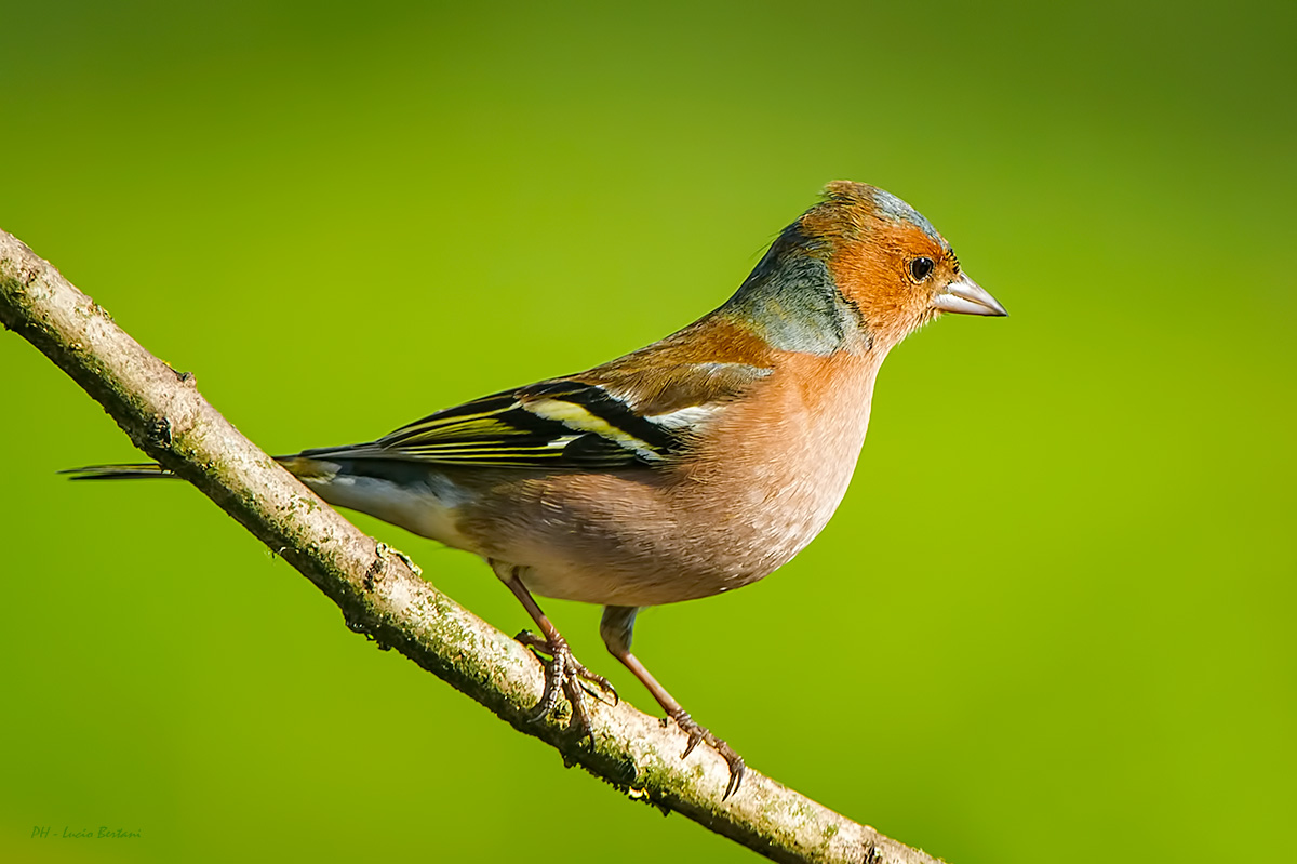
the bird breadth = 6.4 centimetres
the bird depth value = 26.5 centimetres
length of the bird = 13.8 centimetres
